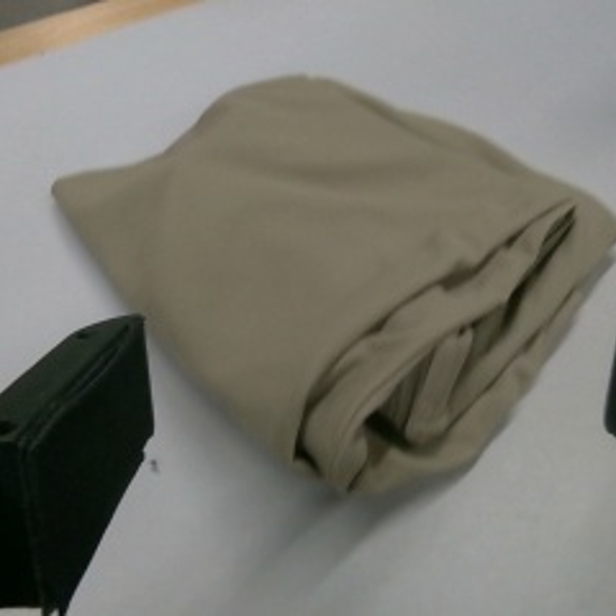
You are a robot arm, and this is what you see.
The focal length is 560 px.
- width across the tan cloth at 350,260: 6.4 inches
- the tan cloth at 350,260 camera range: 7.0 inches
